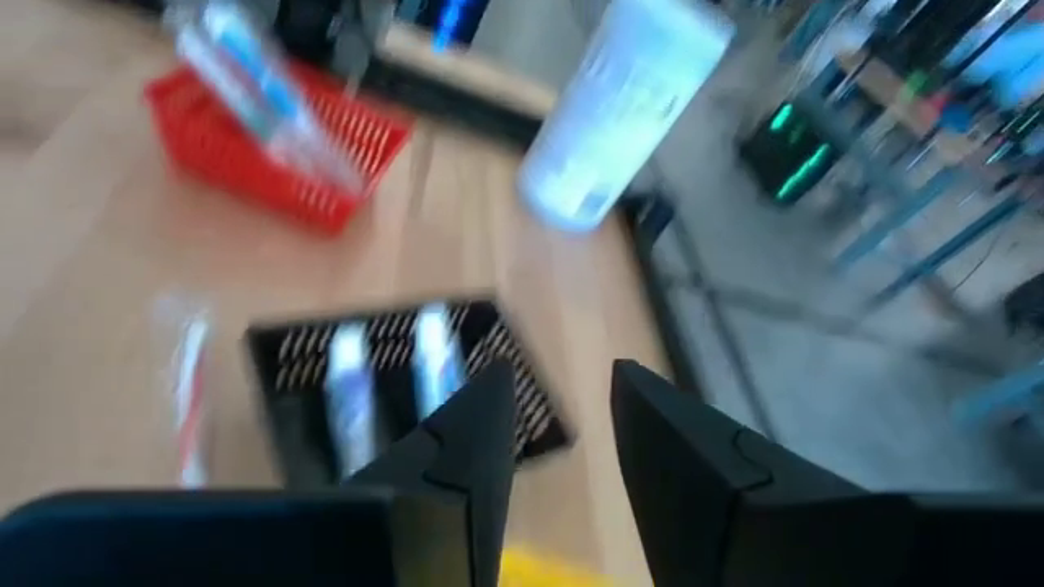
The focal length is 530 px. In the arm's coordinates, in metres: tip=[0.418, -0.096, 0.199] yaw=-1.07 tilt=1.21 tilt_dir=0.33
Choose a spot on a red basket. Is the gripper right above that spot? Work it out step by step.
Red basket: pixel (207, 144)
Going straight down, the gripper lands: below the image
Offset right in the image ~ -0.163 m
Offset up in the image ~ 0.250 m
Image right, in the arm's axes = (cos(yaw), sin(yaw)) = (cos(-1.07), sin(-1.07)) = (0.480, -0.877)
Image up, in the arm's axes = (-sin(yaw), cos(yaw)) = (0.877, 0.480)
Move = offset right * image right + offset up * image up = -0.163 * (0.480, -0.877) + 0.250 * (0.877, 0.480) = (0.141, 0.263) m
New position = tip + move = (0.418, -0.096) + (0.141, 0.263) = (0.559, 0.167) m
Distance to move = sqrt(0.141**2 + 0.263**2) = 0.298 m
Lined up (within 0.02 m)? 0.298 >= 0.02, so no
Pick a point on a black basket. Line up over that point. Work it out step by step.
Black basket: pixel (287, 344)
Going straight down, the gripper lands: below the image
Offset right in the image ~ -0.069 m
Offset up in the image ~ 0.114 m
Image right, in the arm's axes = (cos(yaw), sin(yaw)) = (cos(-1.07), sin(-1.07)) = (0.480, -0.877)
Image up, in the arm's axes = (-sin(yaw), cos(yaw)) = (0.877, 0.480)
Move = offset right * image right + offset up * image up = -0.069 * (0.480, -0.877) + 0.114 * (0.877, 0.480) = (0.067, 0.115) m
New position = tip + move = (0.418, -0.096) + (0.067, 0.115) = (0.485, 0.019) m
Distance to move = sqrt(0.067**2 + 0.115**2) = 0.133 m
Lined up to begin with (within 0.02 m)? 0.133 >= 0.02, so no
